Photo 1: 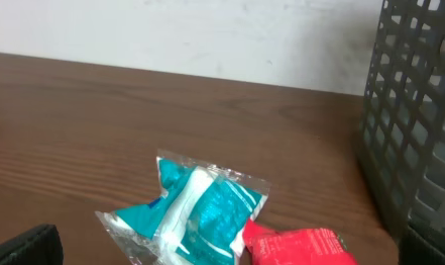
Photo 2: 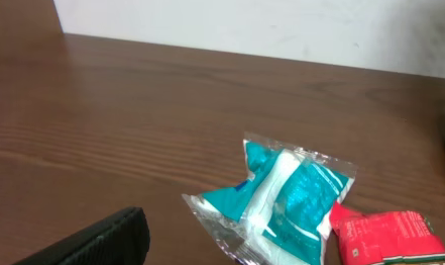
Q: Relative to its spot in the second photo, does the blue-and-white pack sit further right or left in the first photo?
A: Left.
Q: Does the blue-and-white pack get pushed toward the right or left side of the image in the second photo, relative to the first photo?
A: Right.
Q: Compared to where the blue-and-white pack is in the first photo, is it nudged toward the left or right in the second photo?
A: Right.
